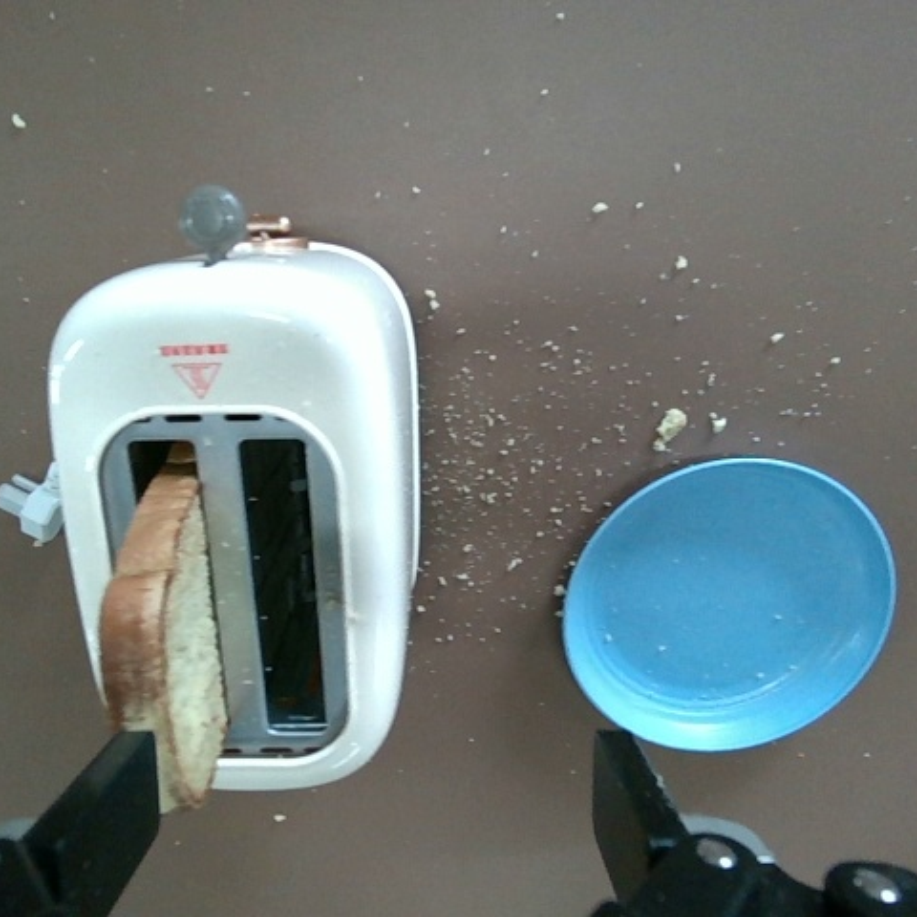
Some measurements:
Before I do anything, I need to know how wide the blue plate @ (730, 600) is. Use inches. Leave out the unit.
7.8
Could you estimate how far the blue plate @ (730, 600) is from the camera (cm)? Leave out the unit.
46.1
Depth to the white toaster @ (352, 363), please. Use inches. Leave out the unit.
10.3
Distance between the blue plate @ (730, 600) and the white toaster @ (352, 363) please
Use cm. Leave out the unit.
31.8
